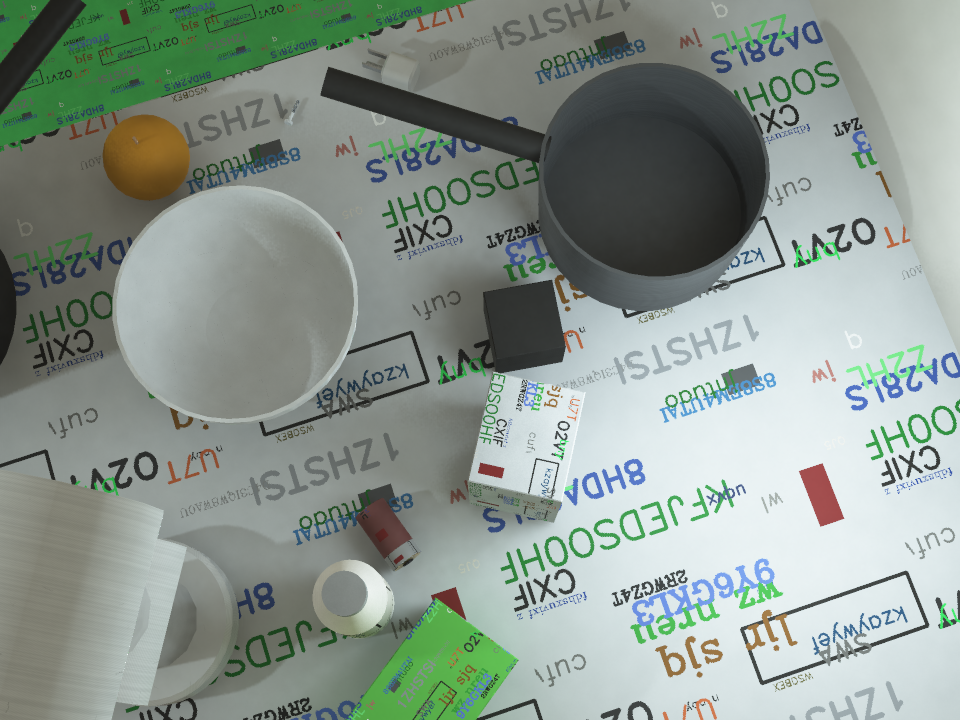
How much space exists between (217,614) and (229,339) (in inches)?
8.51

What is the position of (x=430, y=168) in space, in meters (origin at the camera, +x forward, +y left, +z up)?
(1.150, 0.040, 0.155)

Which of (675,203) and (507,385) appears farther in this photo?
(675,203)

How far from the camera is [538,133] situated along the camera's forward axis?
3.472ft

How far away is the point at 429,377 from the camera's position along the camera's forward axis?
1.111 meters

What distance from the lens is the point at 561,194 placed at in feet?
3.741

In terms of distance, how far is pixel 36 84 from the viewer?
1.951m

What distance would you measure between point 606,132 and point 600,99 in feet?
0.170

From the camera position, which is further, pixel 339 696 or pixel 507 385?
pixel 339 696

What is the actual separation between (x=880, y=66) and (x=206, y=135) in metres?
0.534

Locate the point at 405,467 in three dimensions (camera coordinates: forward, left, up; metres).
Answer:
(1.096, 0.057, -0.083)

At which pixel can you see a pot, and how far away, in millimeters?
[621, 176], 1143 millimeters

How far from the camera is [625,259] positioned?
1.128 meters

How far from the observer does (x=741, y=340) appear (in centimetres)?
111.6

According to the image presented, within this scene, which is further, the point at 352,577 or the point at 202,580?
the point at 202,580

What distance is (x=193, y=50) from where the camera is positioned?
196.1cm

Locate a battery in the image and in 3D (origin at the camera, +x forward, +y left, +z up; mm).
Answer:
[388,534], at (1058, 68, -130)

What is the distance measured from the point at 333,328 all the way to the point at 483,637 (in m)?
0.266

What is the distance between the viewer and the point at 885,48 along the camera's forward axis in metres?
1.063
